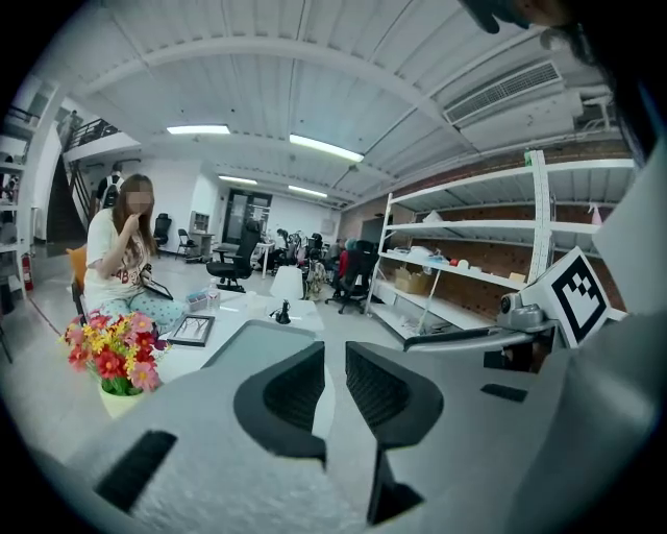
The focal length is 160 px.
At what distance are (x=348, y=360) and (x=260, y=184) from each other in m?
5.872

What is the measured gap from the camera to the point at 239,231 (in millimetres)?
4981

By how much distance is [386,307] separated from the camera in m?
2.508

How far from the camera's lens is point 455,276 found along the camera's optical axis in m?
1.742

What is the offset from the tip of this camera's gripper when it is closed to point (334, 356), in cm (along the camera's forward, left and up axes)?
(128.0, 1.1, -79.7)

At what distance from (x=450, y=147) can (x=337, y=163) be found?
2.390m

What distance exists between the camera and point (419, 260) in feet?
5.485

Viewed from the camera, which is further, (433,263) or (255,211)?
(255,211)

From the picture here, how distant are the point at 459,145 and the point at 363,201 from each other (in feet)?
10.356

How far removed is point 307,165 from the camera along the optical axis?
3.631 metres

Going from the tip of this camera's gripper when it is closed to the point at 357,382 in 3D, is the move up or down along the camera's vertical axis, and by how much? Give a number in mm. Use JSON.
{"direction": "down", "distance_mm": 20}

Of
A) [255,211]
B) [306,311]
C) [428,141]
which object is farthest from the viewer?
[255,211]

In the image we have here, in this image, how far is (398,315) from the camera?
87.36 inches

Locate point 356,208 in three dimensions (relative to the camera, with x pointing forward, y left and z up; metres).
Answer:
(5.095, -0.761, 1.995)

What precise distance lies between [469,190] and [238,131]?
3.935 metres

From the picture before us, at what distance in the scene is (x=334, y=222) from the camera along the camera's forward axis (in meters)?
5.470

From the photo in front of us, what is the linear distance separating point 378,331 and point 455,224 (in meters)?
1.598

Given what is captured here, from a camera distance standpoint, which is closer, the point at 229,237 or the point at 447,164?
the point at 447,164

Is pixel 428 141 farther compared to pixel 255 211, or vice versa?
pixel 255 211

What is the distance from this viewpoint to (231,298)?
1.100m

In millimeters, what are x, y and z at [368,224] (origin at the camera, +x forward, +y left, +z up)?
(3422, -763, 952)

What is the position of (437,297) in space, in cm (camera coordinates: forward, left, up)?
(184.0, -134.9, -40.2)

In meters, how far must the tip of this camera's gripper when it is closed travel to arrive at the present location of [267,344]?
0.409

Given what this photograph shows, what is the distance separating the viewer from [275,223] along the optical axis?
16.711ft

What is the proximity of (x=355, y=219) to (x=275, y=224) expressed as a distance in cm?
271.3

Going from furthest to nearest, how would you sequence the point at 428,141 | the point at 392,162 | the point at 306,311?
the point at 392,162 > the point at 428,141 > the point at 306,311

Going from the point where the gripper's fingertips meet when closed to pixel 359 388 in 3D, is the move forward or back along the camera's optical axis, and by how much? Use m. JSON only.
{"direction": "back", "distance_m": 0.025}
